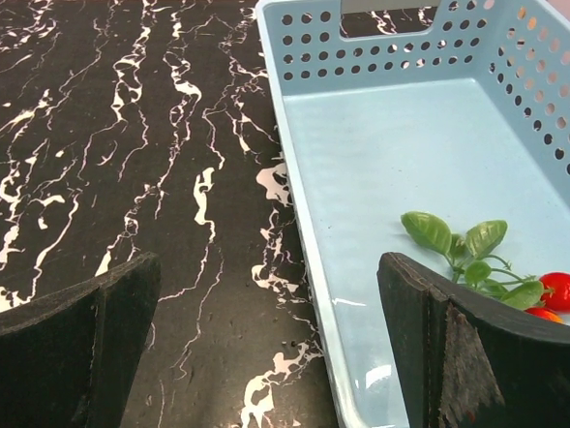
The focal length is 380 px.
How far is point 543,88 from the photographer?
277mm

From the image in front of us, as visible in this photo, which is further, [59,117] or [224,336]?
[59,117]

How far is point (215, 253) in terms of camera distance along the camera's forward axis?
24.8cm

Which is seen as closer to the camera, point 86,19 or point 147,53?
point 147,53

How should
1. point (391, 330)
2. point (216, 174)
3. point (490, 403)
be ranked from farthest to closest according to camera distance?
point (216, 174) → point (391, 330) → point (490, 403)

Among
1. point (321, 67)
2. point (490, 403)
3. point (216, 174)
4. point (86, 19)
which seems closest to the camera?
point (490, 403)

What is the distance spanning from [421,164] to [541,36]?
124 mm

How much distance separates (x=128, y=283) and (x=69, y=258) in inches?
6.16

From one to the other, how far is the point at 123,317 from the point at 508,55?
0.340 m

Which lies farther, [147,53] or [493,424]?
[147,53]

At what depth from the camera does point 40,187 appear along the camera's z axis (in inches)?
11.07

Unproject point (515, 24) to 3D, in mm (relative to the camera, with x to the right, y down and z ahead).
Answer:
(181, -149, 294)

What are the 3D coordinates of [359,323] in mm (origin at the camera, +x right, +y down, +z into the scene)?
(43, 64, 220)

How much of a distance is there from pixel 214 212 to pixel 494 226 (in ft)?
0.594

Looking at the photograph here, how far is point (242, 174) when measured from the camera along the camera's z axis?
28.8 centimetres

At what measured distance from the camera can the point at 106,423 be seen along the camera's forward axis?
104 mm

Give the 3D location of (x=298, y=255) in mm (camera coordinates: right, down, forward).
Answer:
(9, 27, 247)

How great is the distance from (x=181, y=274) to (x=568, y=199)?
26.9cm

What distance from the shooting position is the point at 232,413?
0.193m

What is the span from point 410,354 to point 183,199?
7.94 inches

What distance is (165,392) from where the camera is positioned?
0.199 m

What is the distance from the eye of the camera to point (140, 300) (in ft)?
0.425

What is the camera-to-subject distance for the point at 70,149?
304mm
